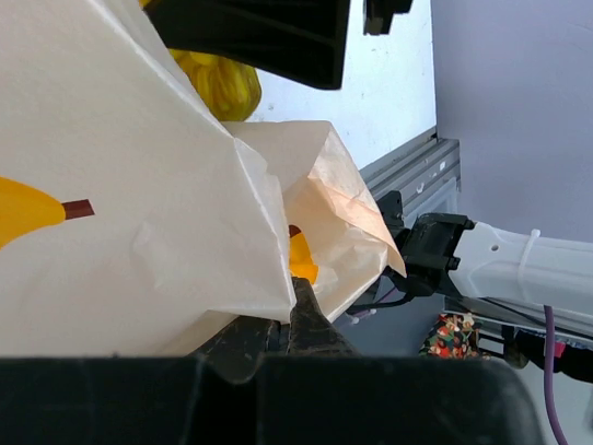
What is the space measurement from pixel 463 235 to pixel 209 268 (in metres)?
0.368

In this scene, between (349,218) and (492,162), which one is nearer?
(349,218)

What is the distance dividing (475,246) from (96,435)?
0.428 metres

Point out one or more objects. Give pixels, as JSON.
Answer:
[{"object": "pinched bag", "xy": [128, 223]}]

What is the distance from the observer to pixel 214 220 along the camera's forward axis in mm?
113

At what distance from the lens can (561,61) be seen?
1.816 feet

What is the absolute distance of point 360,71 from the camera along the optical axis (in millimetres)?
499

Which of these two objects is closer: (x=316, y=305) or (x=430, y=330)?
(x=316, y=305)

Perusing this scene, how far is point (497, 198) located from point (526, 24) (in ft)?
0.863

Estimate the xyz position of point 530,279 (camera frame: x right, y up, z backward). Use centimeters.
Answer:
(20.6, -5.0, -36.9)

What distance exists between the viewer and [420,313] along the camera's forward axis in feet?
2.372

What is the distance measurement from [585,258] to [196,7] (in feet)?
1.158

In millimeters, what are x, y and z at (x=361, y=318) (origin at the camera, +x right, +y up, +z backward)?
(90, -134, -589)

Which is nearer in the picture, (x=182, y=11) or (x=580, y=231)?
(x=182, y=11)

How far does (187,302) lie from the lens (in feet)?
0.372

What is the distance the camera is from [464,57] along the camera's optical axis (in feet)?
2.055

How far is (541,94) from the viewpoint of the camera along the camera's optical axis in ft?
1.925

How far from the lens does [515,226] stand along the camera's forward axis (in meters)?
0.703
